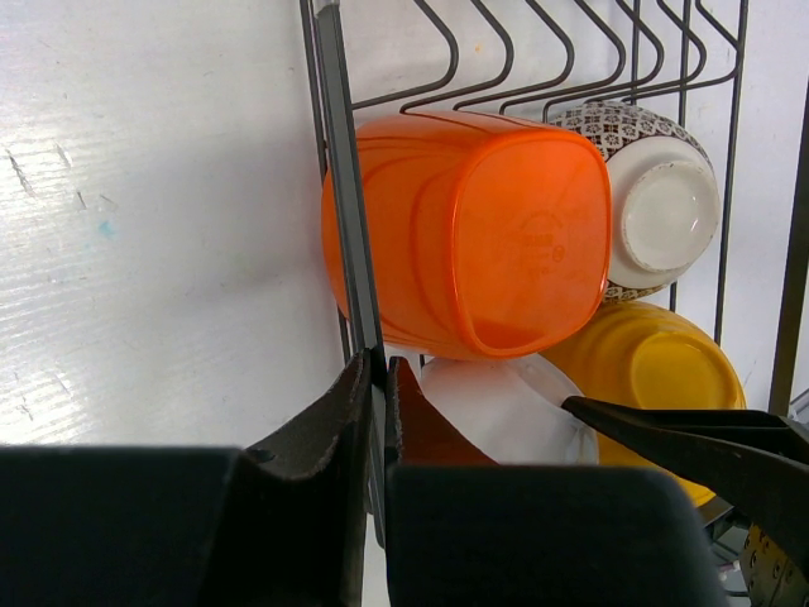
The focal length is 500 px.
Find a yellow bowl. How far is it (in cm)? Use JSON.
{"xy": [638, 357], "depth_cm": 24.0}
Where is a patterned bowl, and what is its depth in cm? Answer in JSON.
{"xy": [666, 208], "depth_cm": 23.3}
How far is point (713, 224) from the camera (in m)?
0.24
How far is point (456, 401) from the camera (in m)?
0.21
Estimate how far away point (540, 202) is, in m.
0.18
